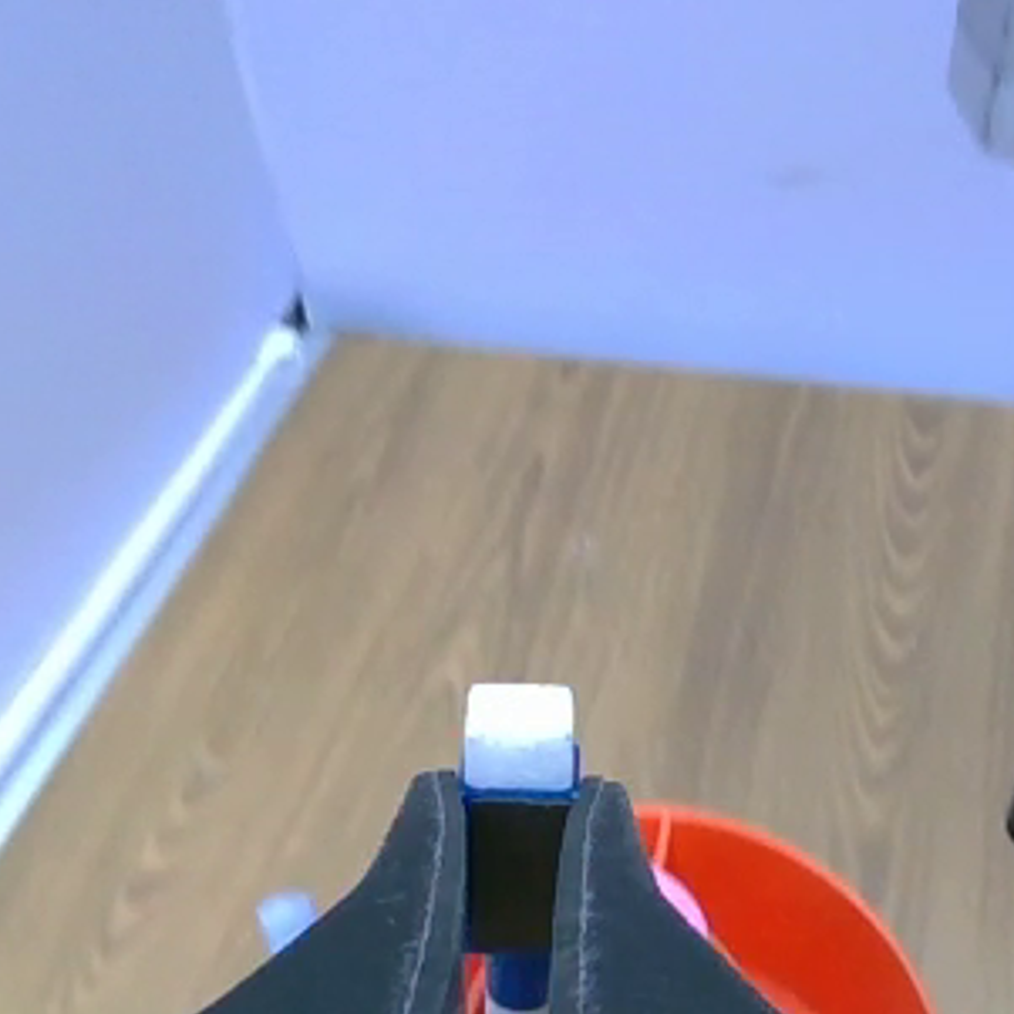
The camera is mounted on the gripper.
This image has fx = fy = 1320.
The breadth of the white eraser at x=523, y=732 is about 1.2 cm.
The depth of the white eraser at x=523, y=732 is 13.9 cm.
